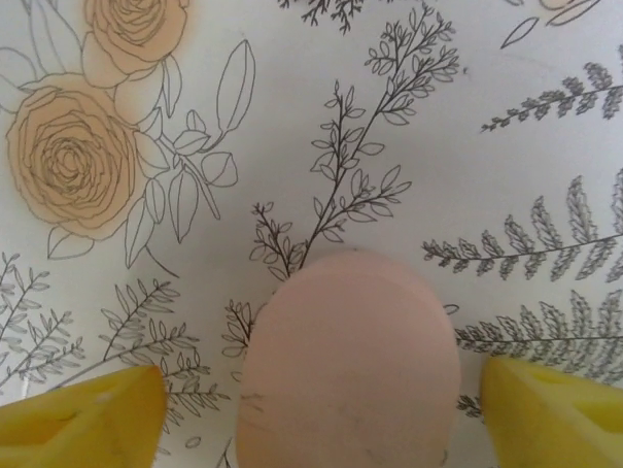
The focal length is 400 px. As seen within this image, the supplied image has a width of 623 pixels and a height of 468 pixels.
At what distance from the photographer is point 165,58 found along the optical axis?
0.310 feet

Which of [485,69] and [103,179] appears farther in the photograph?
[103,179]

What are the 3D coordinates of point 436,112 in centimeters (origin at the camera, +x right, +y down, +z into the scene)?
(2.6, -2.6, 8.5)

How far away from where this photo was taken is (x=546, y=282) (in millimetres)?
86

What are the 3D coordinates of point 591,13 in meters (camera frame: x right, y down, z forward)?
(0.053, -0.042, 0.076)

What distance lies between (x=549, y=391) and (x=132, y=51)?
0.376ft

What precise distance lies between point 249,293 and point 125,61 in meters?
0.064

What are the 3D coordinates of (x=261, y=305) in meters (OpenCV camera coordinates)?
(-0.013, 0.018, 0.101)

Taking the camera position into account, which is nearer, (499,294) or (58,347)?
(499,294)

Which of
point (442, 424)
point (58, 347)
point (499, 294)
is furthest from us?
point (58, 347)

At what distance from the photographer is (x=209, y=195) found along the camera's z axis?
0.324ft

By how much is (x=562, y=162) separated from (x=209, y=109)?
0.256 feet

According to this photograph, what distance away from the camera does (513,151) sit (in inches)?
3.26

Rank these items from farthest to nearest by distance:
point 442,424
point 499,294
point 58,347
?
1. point 58,347
2. point 499,294
3. point 442,424

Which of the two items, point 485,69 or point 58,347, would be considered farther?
point 58,347

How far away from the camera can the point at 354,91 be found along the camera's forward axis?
87mm

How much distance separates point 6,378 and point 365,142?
0.130 m

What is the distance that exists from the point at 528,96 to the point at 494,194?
21 millimetres

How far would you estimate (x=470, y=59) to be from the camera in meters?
0.081

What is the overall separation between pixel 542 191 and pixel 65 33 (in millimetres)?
117

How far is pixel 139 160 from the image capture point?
10.1 centimetres

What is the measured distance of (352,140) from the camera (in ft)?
0.293

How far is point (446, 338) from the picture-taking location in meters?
0.070
